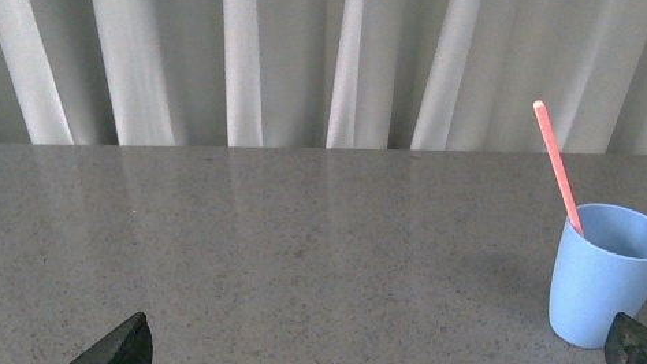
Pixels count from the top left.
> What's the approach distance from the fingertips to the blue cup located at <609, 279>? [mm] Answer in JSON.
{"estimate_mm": 241}
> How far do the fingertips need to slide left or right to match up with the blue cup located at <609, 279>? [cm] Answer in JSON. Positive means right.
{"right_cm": 20.0}
